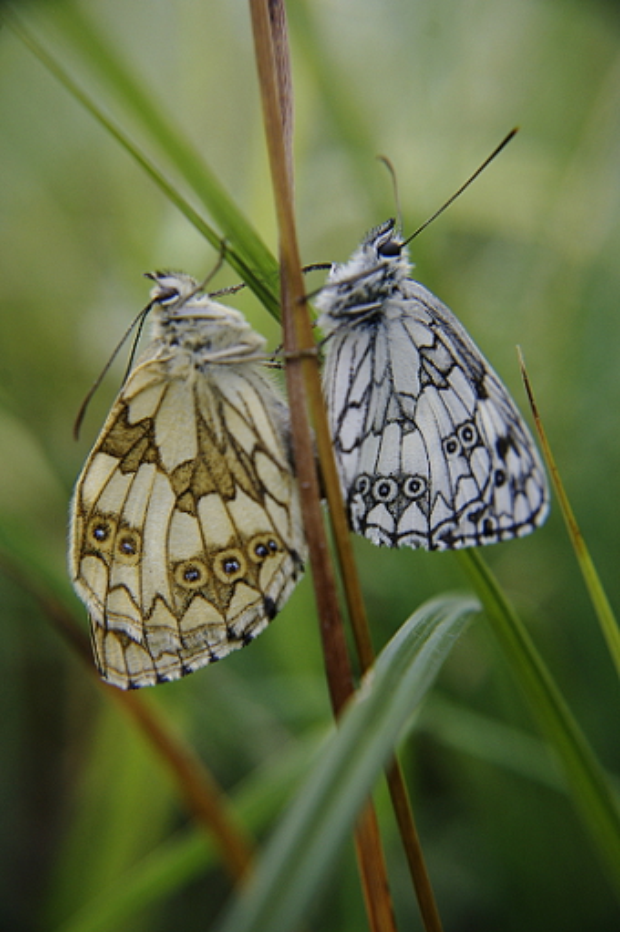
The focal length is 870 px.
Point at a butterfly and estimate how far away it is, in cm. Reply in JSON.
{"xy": [186, 498], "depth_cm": 6.4}
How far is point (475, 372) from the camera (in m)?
0.07
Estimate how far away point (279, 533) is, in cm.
6.1
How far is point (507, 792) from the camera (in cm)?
8.7
